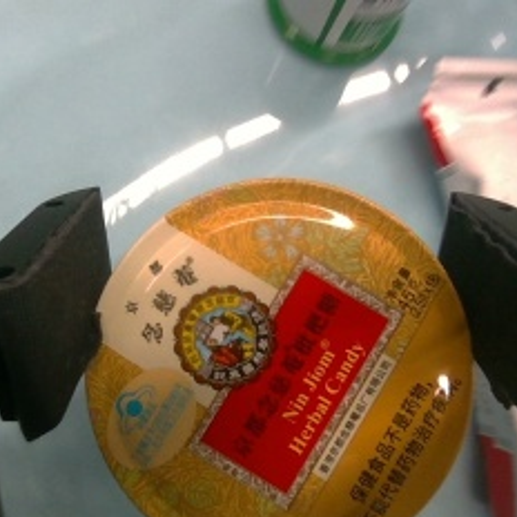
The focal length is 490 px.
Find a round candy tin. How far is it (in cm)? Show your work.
Location: (277, 373)
Edges: (99, 355), (469, 355)
Size in the image = 469 − 99 = 370 px
True size ≈ 6.1 cm
Distance = focal length × true size / size in the image = 490 × 6.1 / 370 = 8.1 cm
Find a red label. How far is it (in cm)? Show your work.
Location: (266, 428)
Edges: (246, 467), (349, 298)
Size in the image = √((349 − 246)² + (467 − 298)²) = 198 px
True size ≈ 3.2 cm
Distance = focal length × true size / size in the image = 490 × 3.2 / 198 = 7.9 cm
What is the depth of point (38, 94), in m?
0.132
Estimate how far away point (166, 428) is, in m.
0.078
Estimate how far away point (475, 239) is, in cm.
8.4
